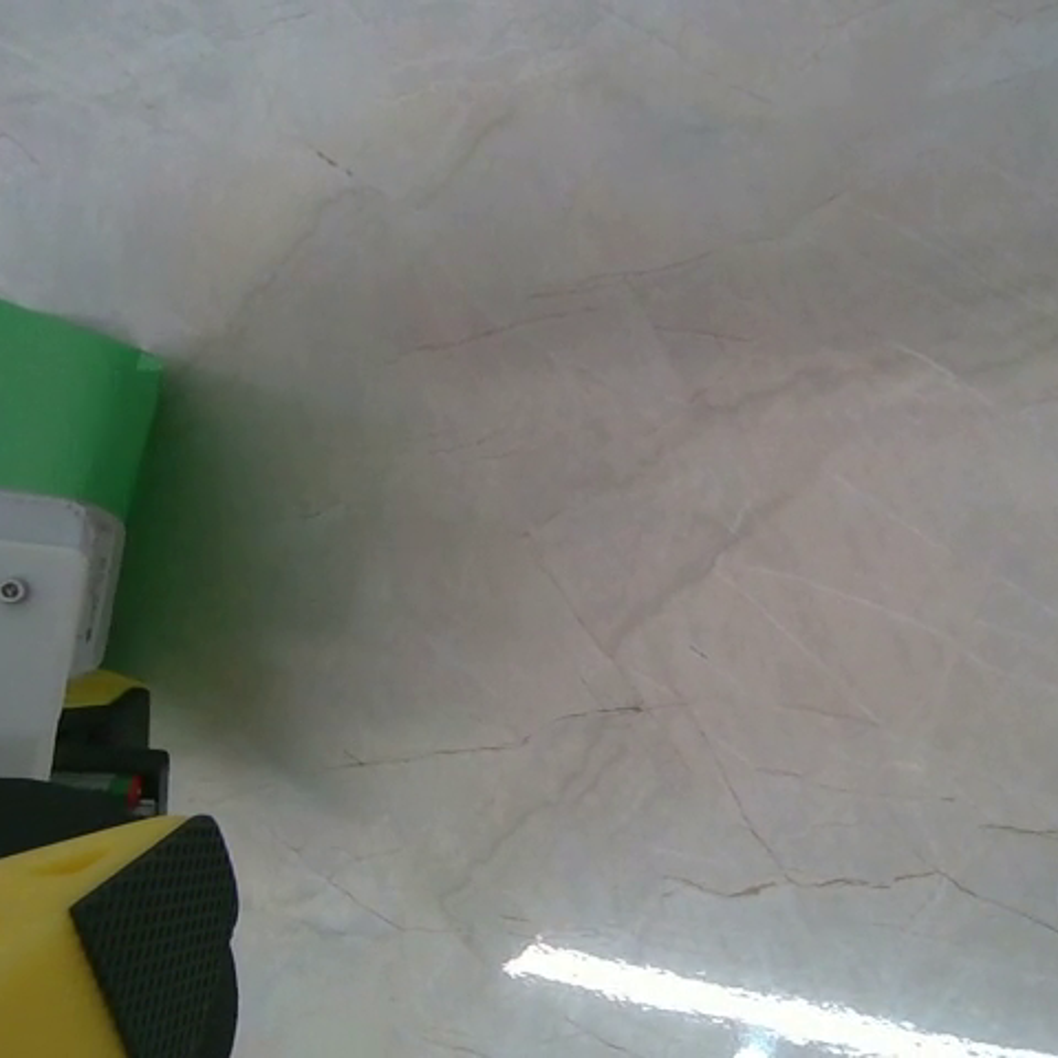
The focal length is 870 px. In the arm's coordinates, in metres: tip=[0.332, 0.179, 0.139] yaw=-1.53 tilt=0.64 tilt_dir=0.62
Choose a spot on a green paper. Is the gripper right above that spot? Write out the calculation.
Green paper: pixel (58, 413)
Where the gripper would land: (844, 705)
Gap right in the picture ≈ -0.239 m
Gap up in the picture ≈ 0.086 m
Picture right, in the arm's axes = (cos(yaw), sin(yaw)) = (cos(-1.53), sin(-1.53)) = (0.041, -0.999)
Picture up, in the arm's axes = (-sin(yaw), cos(yaw)) = (0.999, 0.041)
Move = gap right × picture right + gap up × picture up = -0.239 × (0.041, -0.999) + 0.086 × (0.999, 0.041) = (0.076, 0.242) m
New position = tip + move = (0.332, 0.179) + (0.076, 0.242) = (0.408, 0.421) m
Length of the move = √(0.076² + 0.242²) = 0.254 m
Lined up (within 0.02 m)? 0.254 ≥ 0.02, so no
